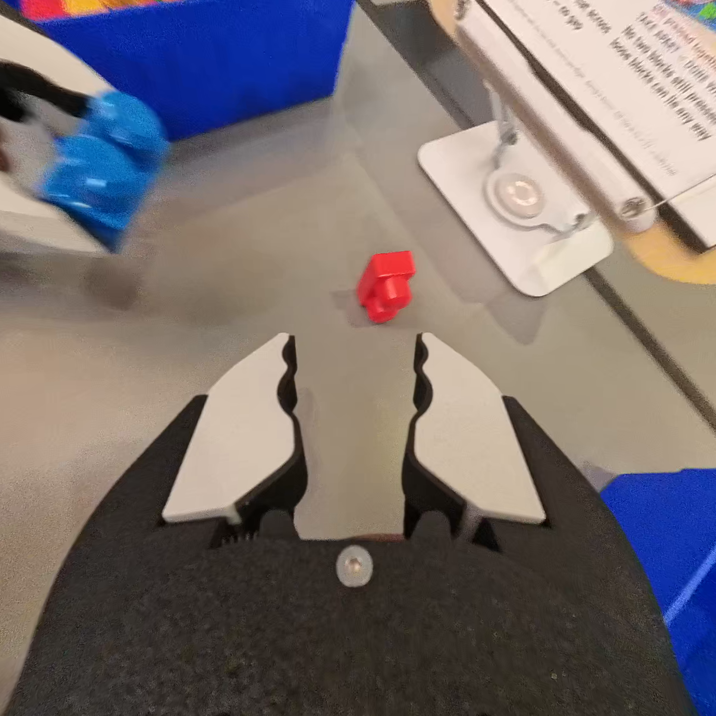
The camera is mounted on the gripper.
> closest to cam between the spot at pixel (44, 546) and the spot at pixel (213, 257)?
the spot at pixel (44, 546)
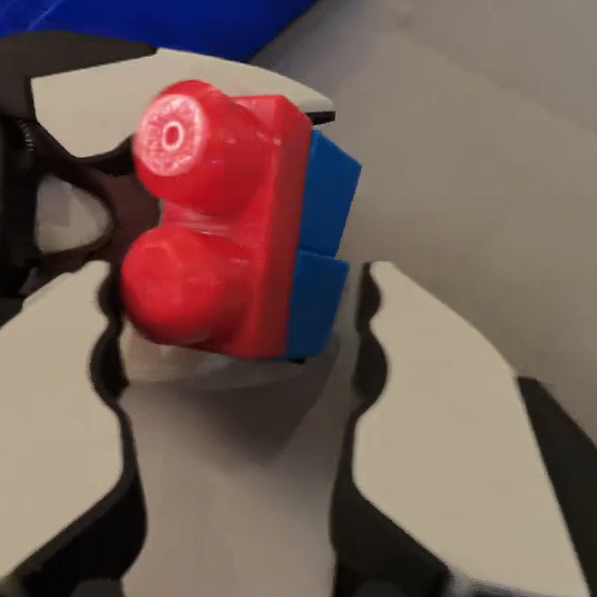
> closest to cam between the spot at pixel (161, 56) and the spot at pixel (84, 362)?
the spot at pixel (84, 362)
